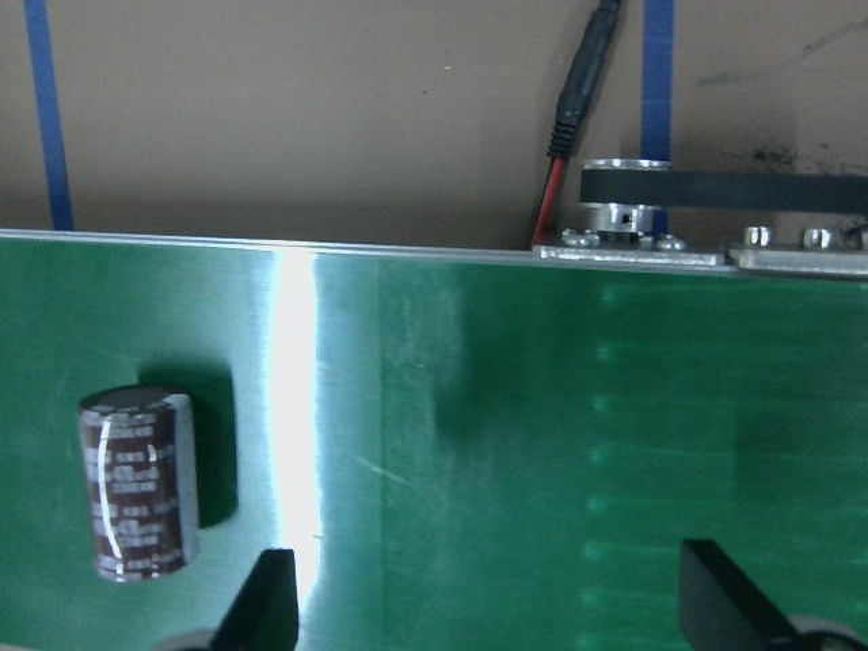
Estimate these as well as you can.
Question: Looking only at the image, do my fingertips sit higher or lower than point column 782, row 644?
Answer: The fingertips are higher in the image.

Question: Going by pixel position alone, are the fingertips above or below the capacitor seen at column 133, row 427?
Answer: In the picture, the fingertips are below the capacitor seen at column 133, row 427.

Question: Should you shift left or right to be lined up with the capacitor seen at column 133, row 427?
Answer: Left for the capacitor seen at column 133, row 427.

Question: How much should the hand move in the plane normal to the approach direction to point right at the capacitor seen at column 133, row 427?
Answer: The gripper should go 100 mm left and 27 mm up.

